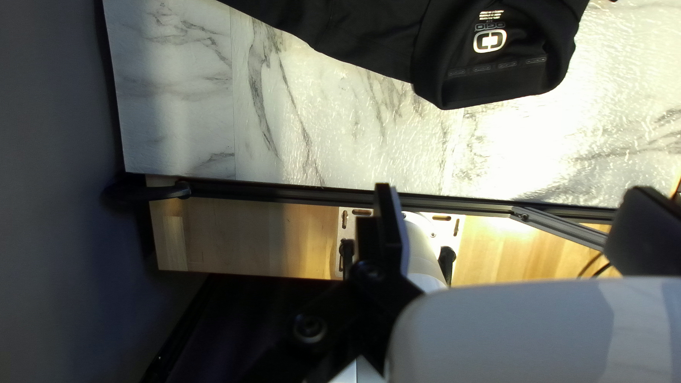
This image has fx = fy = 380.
* **the black frame rail at (298,192) to the spot at pixel (613,63) dist:** 439 mm
* **the spot at pixel (651,212) to the wooden strip at (239,239) dist:** 542 mm
* **the spot at pixel (27,310) to the spot at pixel (657,107) dist:** 800 mm
* **the spot at pixel (78,336) to the spot at pixel (311,169) dist:** 382 mm
